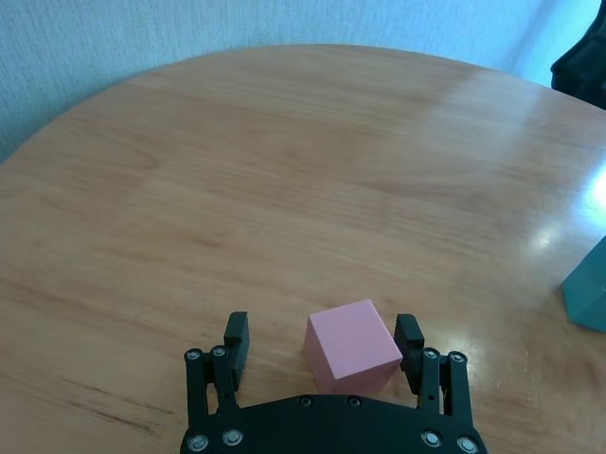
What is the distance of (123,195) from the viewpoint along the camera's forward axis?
9.80 inches

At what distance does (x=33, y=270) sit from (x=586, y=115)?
19.92 inches

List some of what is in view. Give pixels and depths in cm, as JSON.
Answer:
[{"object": "pink block", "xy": [353, 345], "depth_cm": 15.0}]

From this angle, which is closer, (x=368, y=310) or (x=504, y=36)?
(x=368, y=310)

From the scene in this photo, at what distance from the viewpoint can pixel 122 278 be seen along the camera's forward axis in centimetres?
20.1

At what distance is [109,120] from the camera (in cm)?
31.4

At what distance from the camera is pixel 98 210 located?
0.777 feet

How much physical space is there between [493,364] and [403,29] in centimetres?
69.2

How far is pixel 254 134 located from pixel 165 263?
0.15 meters

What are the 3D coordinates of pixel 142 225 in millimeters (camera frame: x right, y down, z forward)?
(-97, -3, 230)

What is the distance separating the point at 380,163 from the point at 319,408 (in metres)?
0.23

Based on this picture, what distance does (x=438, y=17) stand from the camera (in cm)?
77.3

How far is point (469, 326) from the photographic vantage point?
0.20 m

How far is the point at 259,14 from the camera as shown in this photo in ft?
1.48

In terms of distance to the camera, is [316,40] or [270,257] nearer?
[270,257]

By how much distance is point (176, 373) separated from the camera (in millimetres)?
167

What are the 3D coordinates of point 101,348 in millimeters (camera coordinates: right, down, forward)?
(-92, 55, 172)

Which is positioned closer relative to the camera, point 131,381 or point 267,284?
point 131,381
